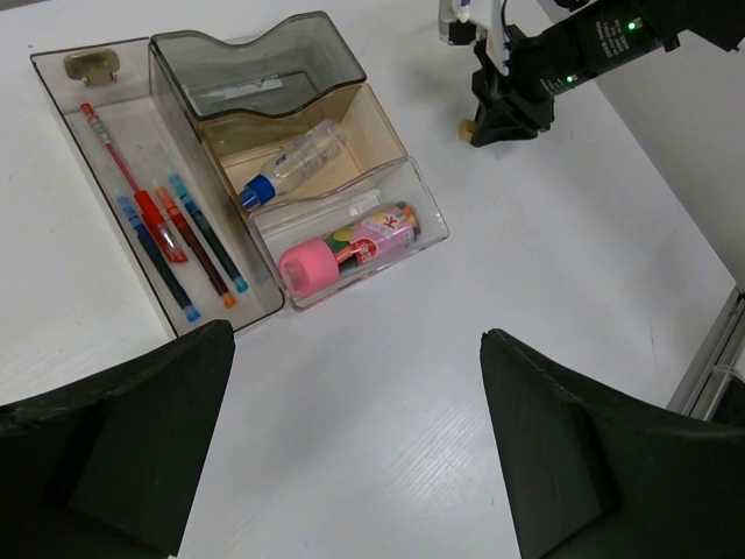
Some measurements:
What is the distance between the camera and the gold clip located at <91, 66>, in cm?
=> 33.5 cm
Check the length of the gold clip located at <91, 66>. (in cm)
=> 3.7 cm
